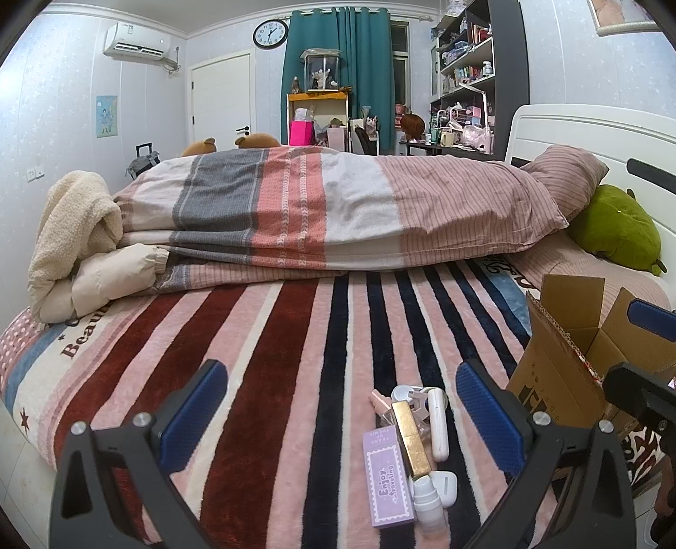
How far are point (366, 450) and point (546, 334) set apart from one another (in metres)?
0.21

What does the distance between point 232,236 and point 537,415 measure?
572mm

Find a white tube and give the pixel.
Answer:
(437, 423)

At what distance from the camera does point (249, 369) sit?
349mm

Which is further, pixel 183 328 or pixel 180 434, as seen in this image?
pixel 183 328

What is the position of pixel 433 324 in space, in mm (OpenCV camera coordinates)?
(166, 87, 444)

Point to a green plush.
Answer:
(618, 231)

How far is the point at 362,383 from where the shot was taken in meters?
0.34

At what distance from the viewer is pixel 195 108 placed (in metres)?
2.54

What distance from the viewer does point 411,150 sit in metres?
2.17

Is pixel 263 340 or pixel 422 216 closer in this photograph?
pixel 263 340

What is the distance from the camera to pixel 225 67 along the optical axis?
2.29m

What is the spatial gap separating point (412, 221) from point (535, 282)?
34.4cm

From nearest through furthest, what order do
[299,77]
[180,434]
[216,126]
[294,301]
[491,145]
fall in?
1. [180,434]
2. [294,301]
3. [491,145]
4. [299,77]
5. [216,126]

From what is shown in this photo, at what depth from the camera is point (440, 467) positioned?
0.718ft

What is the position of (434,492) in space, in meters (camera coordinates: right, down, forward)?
(0.083, 0.188, 0.167)

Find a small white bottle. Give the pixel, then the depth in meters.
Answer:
(428, 507), 0.157 meters

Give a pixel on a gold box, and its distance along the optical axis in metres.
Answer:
(412, 439), 0.225 metres

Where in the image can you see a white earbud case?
(446, 490)

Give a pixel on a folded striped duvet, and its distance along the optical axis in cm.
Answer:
(344, 213), 57.6 cm

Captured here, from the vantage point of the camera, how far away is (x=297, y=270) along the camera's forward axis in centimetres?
57.1

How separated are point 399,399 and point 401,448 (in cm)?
8.0

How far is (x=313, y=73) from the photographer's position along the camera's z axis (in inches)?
86.44
